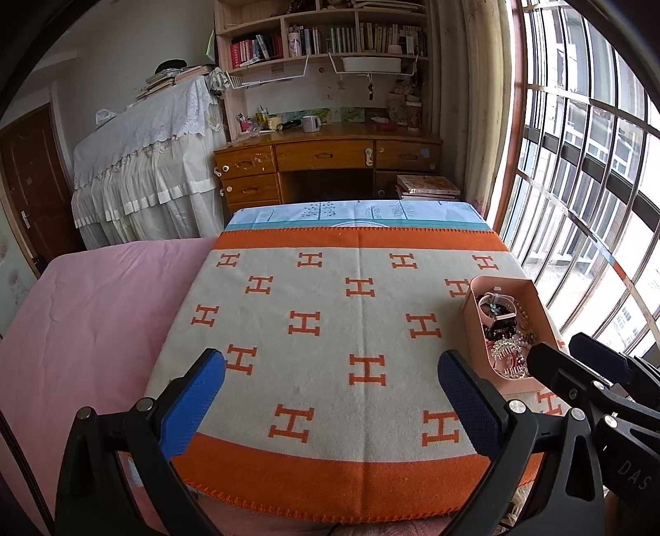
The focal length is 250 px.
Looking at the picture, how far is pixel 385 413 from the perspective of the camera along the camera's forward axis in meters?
0.26

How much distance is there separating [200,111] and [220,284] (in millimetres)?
1249

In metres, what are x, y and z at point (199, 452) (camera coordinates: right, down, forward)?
(-0.156, 0.208, 0.224)

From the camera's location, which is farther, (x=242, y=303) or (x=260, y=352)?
(x=242, y=303)

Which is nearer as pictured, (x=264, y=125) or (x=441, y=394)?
(x=441, y=394)

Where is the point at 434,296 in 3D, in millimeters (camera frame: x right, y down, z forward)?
(172, 27, 384)

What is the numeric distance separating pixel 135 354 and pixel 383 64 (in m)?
1.58

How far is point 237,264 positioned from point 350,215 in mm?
288

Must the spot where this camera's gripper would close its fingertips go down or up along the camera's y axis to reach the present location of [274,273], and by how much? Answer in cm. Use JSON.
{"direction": "up", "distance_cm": 4.7}

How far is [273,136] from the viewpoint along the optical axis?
3.971 ft

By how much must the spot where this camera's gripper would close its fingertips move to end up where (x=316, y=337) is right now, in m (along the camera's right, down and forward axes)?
(-0.016, 0.046, 0.216)

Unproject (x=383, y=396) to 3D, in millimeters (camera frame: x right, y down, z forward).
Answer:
(65, 139, 274)

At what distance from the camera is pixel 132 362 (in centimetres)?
45.2

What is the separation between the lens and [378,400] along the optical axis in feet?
0.89

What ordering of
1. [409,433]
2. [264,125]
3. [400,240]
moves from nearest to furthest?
[409,433]
[400,240]
[264,125]

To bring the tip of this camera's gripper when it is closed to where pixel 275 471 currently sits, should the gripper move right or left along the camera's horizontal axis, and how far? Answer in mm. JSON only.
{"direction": "left", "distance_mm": 57}

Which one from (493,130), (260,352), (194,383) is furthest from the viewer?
(493,130)

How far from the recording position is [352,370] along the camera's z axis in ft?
1.00

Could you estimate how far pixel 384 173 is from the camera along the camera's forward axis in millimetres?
1171

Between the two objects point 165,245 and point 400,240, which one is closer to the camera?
point 400,240

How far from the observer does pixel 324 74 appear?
123.6 cm

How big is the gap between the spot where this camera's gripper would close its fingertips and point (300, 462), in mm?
189

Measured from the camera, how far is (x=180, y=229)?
1.34 m

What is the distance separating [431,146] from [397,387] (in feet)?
3.86

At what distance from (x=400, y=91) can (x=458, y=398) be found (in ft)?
5.56

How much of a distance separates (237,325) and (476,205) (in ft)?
2.87

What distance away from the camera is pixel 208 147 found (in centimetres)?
120.8
